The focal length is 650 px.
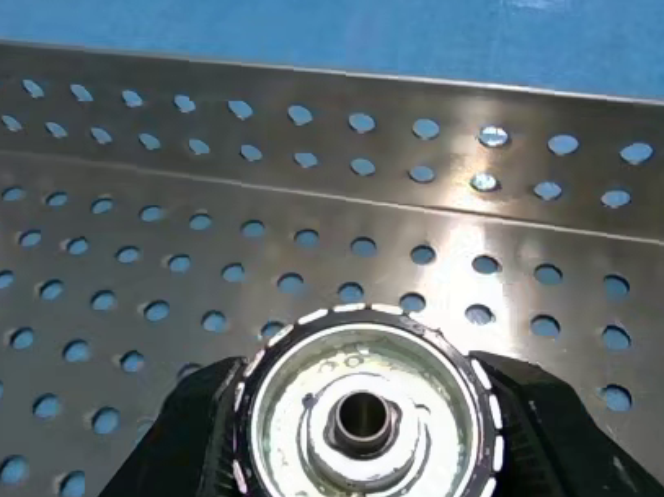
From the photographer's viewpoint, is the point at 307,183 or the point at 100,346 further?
the point at 307,183

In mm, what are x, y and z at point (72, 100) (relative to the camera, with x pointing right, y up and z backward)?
(-73, 42, -179)

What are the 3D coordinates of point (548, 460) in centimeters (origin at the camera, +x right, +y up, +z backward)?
(2.5, -2.4, -7.3)

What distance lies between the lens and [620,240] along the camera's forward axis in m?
0.159

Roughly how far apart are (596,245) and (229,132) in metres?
0.097

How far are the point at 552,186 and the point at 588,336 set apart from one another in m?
0.038

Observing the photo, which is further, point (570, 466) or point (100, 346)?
point (100, 346)

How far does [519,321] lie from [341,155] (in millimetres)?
61

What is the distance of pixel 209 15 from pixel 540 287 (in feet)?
0.513

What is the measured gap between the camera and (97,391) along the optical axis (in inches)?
5.61

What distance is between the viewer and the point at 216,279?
0.520 feet

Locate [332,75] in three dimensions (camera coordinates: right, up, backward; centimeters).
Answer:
(0.0, 4.1, -15.5)

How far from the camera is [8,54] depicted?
174 millimetres

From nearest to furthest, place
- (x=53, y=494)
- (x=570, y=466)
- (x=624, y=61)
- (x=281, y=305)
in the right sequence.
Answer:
(x=570, y=466), (x=53, y=494), (x=281, y=305), (x=624, y=61)

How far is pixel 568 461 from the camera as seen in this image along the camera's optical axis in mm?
72

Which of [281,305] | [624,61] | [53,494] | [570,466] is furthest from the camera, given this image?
[624,61]

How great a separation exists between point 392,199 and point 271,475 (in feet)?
0.328

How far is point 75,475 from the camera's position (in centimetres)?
13.2

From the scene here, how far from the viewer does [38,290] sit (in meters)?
0.161

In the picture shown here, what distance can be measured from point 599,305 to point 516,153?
1.59 inches

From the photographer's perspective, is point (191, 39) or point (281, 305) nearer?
point (281, 305)

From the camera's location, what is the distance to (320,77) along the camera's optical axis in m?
0.157

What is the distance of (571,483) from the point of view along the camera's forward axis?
0.069 metres
